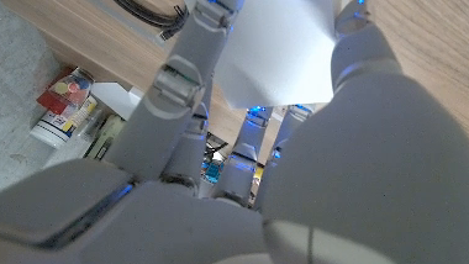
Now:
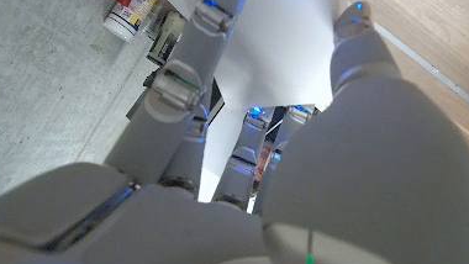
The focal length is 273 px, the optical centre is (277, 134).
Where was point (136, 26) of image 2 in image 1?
[69, 132]
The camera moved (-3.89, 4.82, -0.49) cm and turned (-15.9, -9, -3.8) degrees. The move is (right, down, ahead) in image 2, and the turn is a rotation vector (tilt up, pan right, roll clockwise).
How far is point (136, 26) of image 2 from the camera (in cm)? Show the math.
Same point in image 1: (69, 132)
Lens distortion: small, but non-square pixels can throw off triangulation
Depth by eye ≈ 107.0 cm
